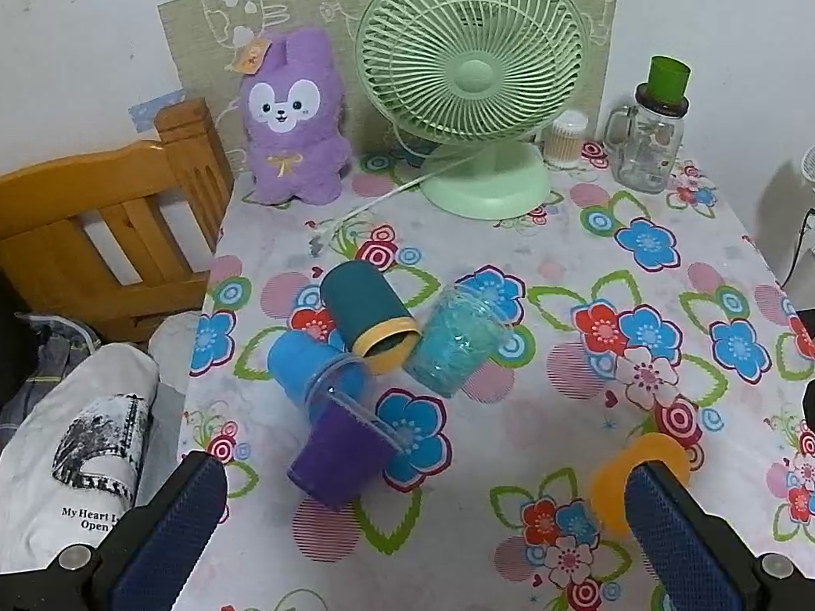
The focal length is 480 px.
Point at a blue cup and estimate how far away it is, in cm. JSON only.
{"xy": [306, 367], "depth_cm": 39.0}
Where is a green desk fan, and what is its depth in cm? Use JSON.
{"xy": [472, 45], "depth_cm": 36.4}
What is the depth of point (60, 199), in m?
0.59
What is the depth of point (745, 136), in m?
0.70
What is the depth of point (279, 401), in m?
0.44
